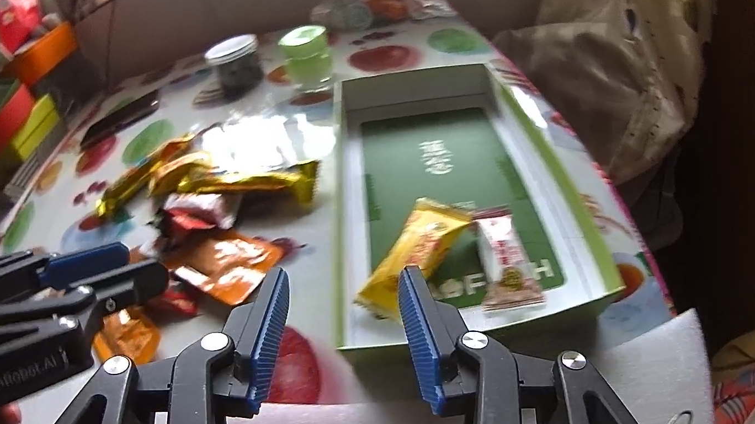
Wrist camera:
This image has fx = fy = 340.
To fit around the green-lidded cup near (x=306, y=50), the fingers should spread 5.4 centimeters.
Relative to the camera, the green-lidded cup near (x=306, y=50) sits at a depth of 35.3 centimeters.
